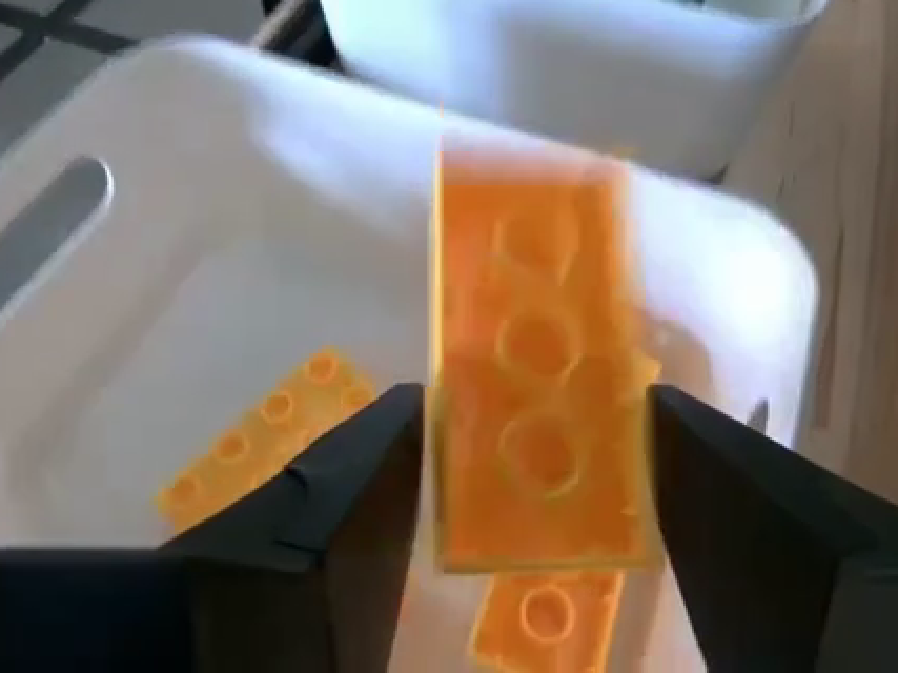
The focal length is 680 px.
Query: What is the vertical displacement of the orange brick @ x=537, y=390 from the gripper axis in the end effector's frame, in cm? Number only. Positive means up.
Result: 0.7
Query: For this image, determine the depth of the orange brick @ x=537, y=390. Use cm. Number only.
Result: 10.3
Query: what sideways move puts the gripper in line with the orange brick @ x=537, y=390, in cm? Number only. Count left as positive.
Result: 0.2
